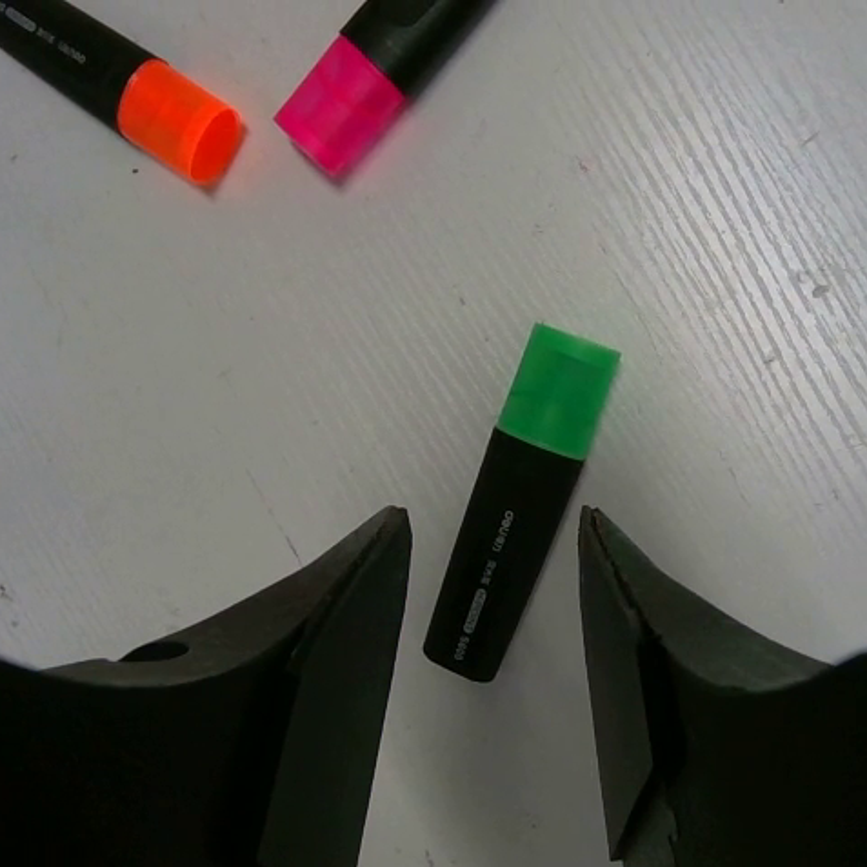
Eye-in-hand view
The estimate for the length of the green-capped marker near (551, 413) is 103 mm.
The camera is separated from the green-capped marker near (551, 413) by 198 mm.
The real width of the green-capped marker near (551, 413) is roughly 27 mm.
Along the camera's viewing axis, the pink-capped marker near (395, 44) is 202 mm out.
